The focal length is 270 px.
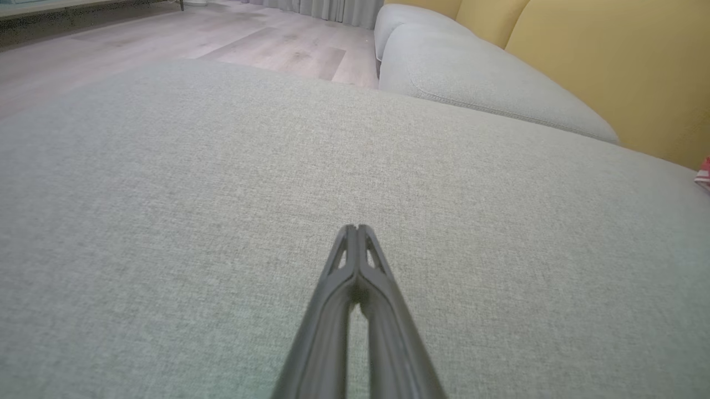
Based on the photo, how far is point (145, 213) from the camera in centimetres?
16.1

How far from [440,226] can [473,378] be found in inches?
3.65

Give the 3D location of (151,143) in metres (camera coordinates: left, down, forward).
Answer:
(0.159, -0.053, 0.207)

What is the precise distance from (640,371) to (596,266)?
0.069 m

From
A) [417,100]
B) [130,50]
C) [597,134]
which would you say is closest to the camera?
[417,100]

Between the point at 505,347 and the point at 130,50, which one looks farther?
the point at 130,50

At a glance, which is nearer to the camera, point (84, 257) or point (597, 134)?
point (84, 257)

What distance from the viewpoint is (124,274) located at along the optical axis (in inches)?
5.32

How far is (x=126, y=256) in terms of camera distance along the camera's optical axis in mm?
141

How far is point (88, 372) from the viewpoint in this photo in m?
0.107

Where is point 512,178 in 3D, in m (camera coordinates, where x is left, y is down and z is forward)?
(-0.145, -0.030, 0.245)

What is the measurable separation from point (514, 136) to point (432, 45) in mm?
671

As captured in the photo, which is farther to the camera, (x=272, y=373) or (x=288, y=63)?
(x=288, y=63)

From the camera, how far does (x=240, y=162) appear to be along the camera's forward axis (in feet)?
0.669

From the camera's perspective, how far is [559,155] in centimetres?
30.3

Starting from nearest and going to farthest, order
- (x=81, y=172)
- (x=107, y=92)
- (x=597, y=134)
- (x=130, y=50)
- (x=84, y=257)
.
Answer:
(x=84, y=257), (x=81, y=172), (x=107, y=92), (x=597, y=134), (x=130, y=50)

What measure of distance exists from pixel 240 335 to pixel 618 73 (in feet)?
3.508

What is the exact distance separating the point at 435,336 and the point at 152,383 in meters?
0.130

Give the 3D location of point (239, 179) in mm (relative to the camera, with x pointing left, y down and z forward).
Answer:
(81, -23, 191)

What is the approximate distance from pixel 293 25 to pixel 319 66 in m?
1.205

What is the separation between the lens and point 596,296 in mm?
169

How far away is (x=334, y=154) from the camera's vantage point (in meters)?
0.228

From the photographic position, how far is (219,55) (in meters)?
1.507
